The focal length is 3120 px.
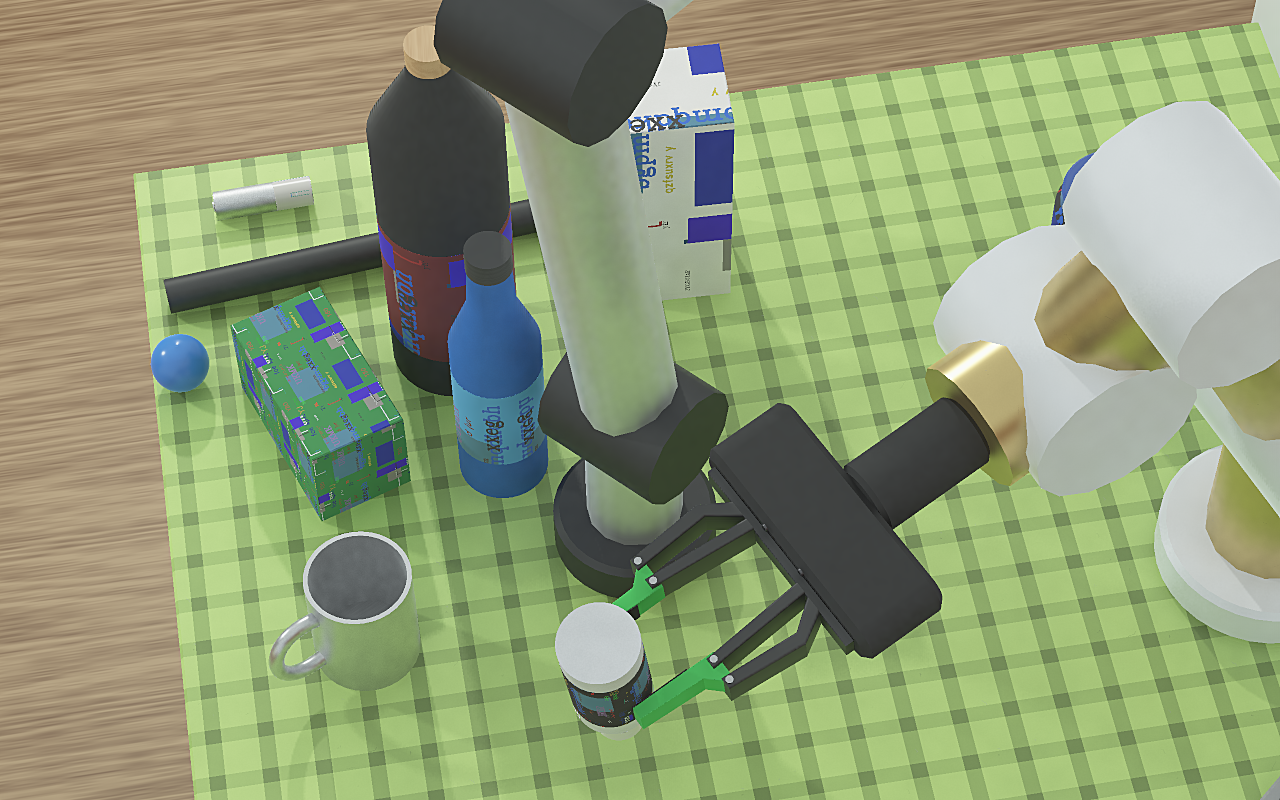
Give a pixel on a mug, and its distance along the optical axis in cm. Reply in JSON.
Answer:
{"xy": [355, 615], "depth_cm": 203.4}

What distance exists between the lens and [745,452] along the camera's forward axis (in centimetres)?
179.3

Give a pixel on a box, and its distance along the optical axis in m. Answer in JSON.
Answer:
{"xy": [687, 171], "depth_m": 2.073}

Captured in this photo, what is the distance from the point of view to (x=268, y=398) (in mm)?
2069

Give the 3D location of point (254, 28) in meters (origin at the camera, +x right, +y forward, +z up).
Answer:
(-0.415, 3.355, 0.400)

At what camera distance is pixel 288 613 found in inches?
80.30

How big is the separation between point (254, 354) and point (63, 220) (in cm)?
119.1

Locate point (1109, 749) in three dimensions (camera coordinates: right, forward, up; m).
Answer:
(0.298, 1.976, -0.221)

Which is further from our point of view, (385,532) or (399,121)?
(385,532)

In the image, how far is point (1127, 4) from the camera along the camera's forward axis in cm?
336.4

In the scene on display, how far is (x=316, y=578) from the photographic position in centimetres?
198.3

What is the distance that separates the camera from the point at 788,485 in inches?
70.18

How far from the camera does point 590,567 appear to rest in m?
2.02

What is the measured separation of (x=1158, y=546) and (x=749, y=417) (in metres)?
0.29

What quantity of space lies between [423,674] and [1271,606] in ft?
1.79

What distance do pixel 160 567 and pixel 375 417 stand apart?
971 mm

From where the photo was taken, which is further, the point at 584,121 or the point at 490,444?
the point at 490,444

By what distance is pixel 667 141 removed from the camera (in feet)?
6.71

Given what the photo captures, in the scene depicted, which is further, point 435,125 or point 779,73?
point 779,73
